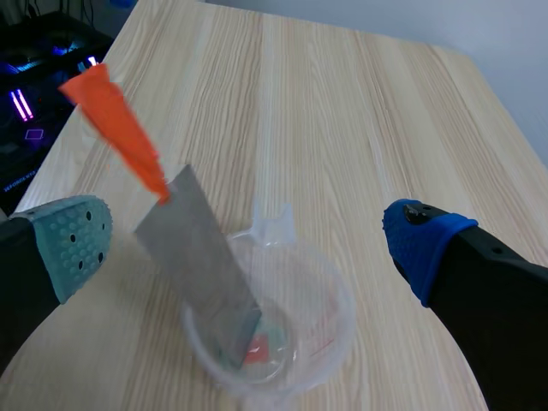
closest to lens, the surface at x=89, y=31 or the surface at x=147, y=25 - the surface at x=147, y=25
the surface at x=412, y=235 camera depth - 9.7 cm
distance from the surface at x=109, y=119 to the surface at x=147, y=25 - 46.4 cm
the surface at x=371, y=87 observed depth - 48.5 cm
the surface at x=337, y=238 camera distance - 31.6 cm
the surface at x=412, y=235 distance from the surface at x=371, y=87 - 43.7 cm
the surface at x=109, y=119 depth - 11.7 cm
